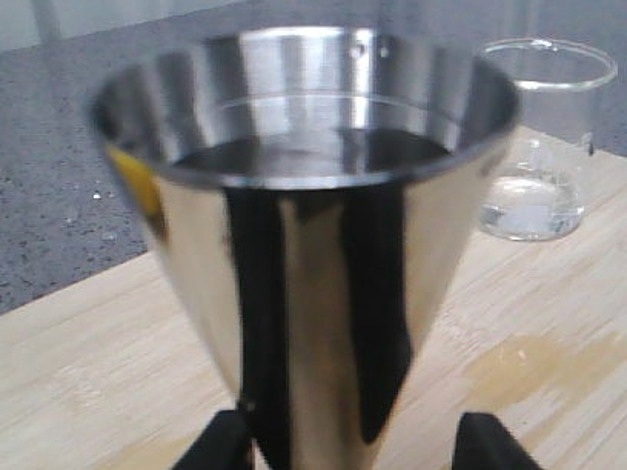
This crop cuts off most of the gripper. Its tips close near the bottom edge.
In the wrist camera frame, the gripper points at the jigger located at (x=311, y=218) by going up.
Relative to the jaws, the side-to-side position of the jigger located at (x=311, y=218) is 4 mm to the left.
